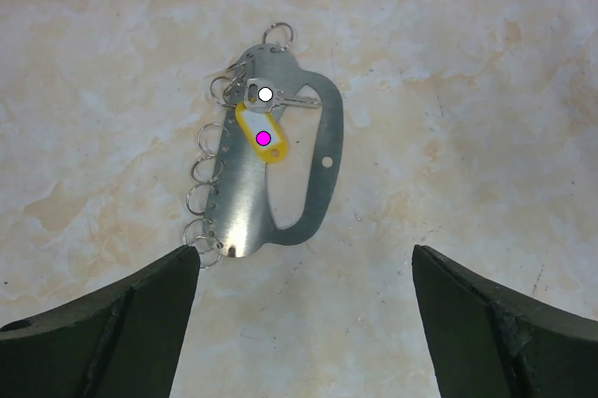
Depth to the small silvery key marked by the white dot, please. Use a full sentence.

The small silvery key marked by the white dot has a depth from the camera of 264 millimeters.

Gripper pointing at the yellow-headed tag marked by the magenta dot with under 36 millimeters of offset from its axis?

No

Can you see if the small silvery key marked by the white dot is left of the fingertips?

Yes

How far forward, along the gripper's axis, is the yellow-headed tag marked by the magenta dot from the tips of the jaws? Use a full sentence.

Only counting the approach direction, the yellow-headed tag marked by the magenta dot is forward of the fingertip plane by 123 millimeters.

